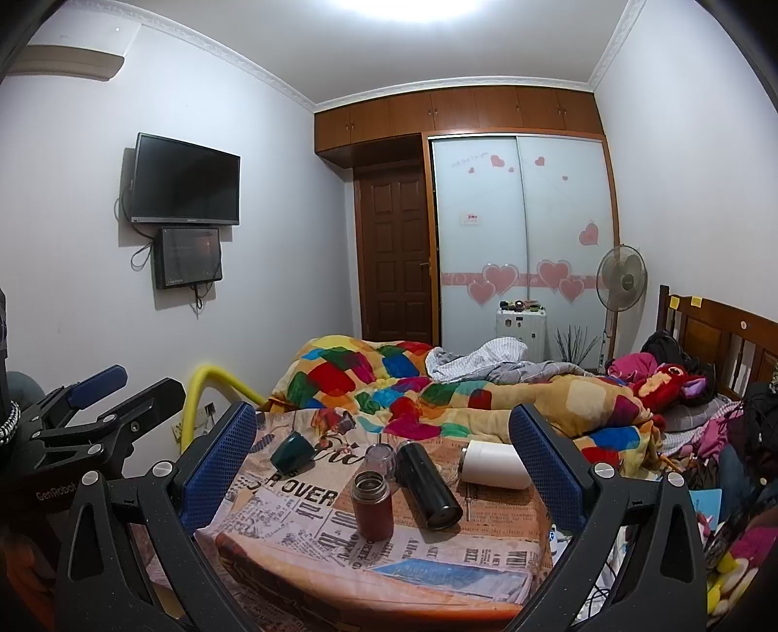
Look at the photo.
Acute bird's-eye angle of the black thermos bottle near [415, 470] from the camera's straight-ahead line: 16 deg
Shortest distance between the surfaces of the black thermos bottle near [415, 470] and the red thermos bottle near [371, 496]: 4.8 centimeters
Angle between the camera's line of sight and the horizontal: 12 deg
